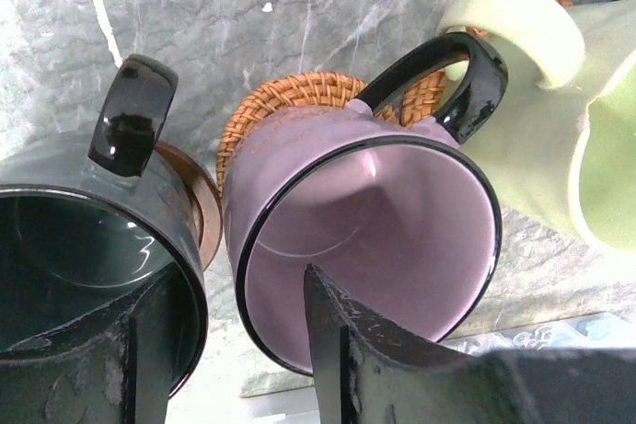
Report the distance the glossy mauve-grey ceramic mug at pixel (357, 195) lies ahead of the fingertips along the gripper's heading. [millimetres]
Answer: 60
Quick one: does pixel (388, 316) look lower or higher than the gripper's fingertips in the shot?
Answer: Lower
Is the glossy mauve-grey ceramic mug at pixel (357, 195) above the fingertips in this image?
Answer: Yep
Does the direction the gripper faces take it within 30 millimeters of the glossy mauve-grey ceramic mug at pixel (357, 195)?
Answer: Nope
